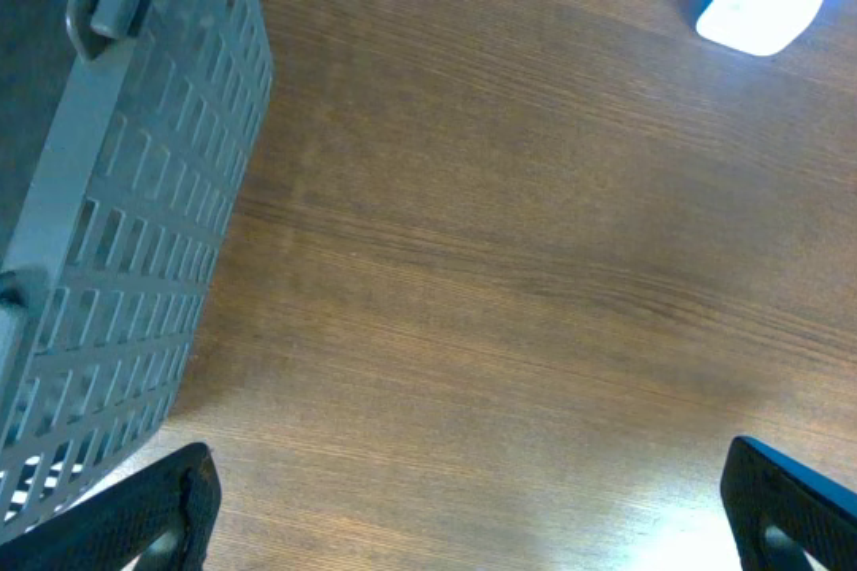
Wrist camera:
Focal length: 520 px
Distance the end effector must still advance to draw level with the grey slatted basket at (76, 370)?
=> 12.5 centimetres
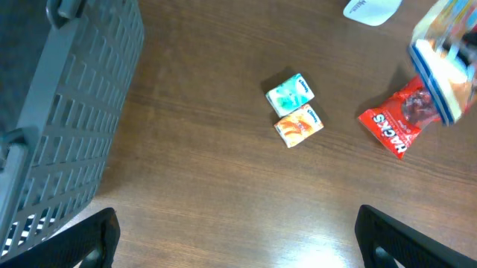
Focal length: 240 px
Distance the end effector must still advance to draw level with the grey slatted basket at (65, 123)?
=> 13.3 centimetres
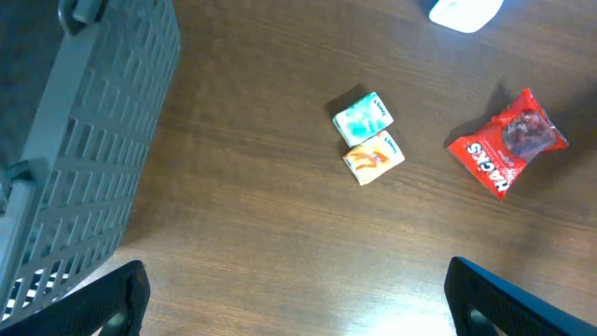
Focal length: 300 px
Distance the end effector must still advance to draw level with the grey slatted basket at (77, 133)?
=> 13.8 centimetres
